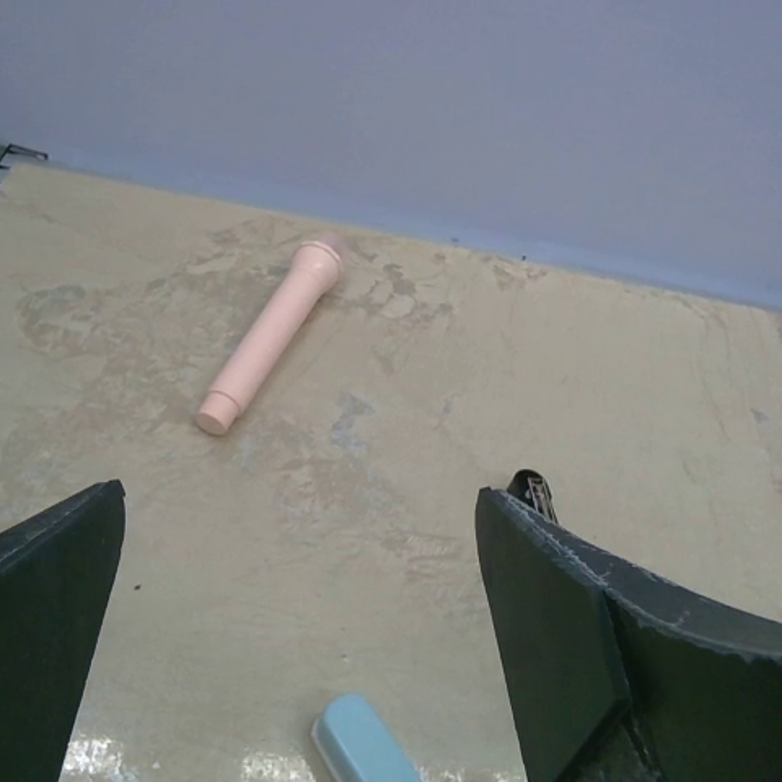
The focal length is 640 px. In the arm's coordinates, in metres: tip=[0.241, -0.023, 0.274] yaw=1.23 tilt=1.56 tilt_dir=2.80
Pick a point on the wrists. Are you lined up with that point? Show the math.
Wrists: at (44, 636)
Where the gripper would land, going straight down: (226, 752)
Error right in the picture ≈ -0.044 m
Error up in the picture ≈ -0.040 m (measured in the arm's xy plane; from this camera angle, the point appears above the landing spot)
Picture right, in the arm's axes = (cos(yaw), sin(yaw)) = (cos(1.23), sin(1.23)) = (0.334, 0.942)
Picture up, in the arm's axes = (-sin(yaw), cos(yaw)) = (-0.942, 0.334)
Move = error right × picture right + error up × picture up = -0.044 × (0.334, 0.942) + (-0.040) × (-0.942, 0.334) = (0.023, -0.055) m
Target = tip + move = (0.241, -0.023) + (0.023, -0.055) = (0.264, -0.078) m
Distance to move = √(0.023² + (-0.055)²) = 0.060 m
Lined up (within 0.02 m)? 0.060 ≥ 0.02, so no
